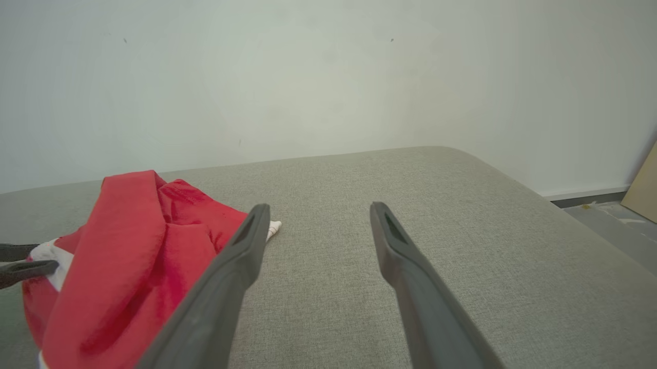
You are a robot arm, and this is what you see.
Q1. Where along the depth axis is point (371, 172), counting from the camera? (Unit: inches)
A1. Approximately 16.0 in.

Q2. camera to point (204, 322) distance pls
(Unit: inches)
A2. That's 2.5 in.

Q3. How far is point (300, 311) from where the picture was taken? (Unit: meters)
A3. It's 0.205 m away.

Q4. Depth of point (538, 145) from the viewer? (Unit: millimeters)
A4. About 686 mm.

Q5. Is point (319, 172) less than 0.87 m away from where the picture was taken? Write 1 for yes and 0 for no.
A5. 1

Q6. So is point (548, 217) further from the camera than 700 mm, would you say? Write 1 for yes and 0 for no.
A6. 0

